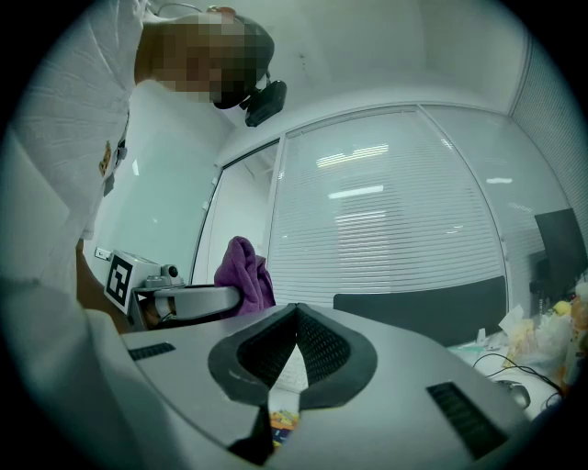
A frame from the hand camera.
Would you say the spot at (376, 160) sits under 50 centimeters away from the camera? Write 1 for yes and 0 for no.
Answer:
0
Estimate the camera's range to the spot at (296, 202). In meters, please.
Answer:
0.839 meters.
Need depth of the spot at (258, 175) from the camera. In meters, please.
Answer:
2.389 meters.
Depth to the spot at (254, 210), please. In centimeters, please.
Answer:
226.0 centimeters.
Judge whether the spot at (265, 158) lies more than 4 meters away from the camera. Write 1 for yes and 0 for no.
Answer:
0
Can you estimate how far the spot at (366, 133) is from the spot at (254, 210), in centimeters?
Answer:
190.5 centimeters.
